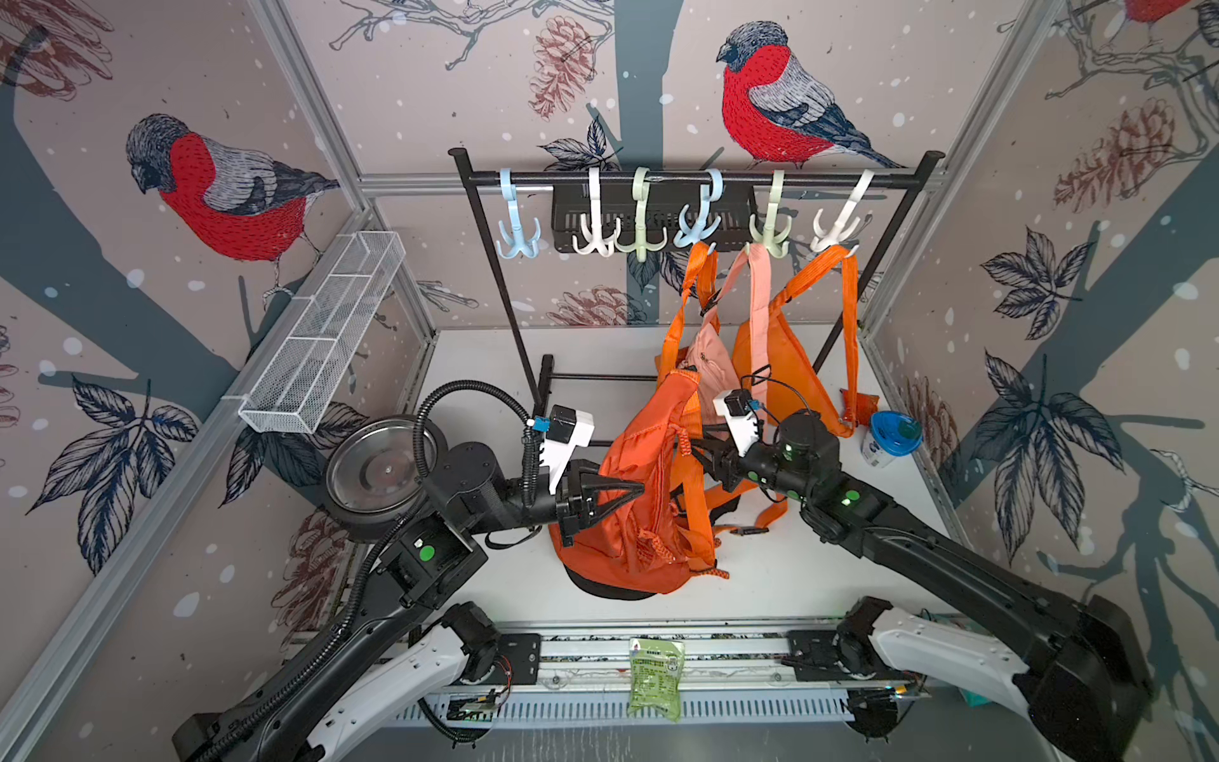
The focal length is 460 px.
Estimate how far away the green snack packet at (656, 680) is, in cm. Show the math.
Edge pixels: (630, 679), (681, 681)
True span ≈ 8.0 cm
Span in the image = √((681 − 630)² + (681 − 679)²) = 51 px
Distance = focal length × true span ÷ span in the image = 460 × 8.0 ÷ 51 = 72.2 cm
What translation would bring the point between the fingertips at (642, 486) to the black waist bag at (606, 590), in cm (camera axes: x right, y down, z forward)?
-5.3, 24.3, 24.8
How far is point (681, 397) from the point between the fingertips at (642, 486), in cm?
11.7
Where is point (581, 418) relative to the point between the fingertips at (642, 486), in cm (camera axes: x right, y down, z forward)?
-6.8, -8.7, -5.0
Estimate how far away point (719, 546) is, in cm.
86.2
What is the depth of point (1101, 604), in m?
0.424
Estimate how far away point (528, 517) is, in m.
0.513
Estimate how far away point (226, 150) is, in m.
0.670
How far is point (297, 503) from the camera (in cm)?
80.7
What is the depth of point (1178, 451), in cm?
54.1
